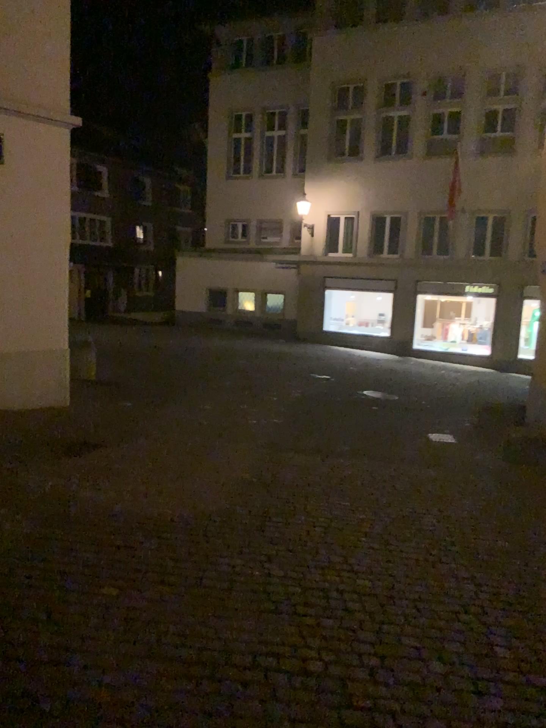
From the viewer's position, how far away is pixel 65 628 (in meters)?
2.76

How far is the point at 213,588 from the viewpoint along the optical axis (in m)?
3.26

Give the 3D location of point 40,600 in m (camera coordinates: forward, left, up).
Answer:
(3.00, 1.15, -1.21)

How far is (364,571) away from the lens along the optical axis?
3660 millimetres

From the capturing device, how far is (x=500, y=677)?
2.68 metres

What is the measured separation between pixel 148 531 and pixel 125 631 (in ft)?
4.01

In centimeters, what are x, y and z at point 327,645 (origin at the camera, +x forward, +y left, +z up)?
(280, -25, -134)

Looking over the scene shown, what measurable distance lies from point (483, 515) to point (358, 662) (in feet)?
8.45

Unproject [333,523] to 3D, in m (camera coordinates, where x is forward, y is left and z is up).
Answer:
(4.48, -0.45, -1.24)

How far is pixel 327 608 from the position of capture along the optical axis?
3.15m

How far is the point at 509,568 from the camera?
12.7 feet

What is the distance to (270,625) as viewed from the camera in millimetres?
2930

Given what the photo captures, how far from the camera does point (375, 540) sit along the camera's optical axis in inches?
165

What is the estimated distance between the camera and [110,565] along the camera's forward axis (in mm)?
3439
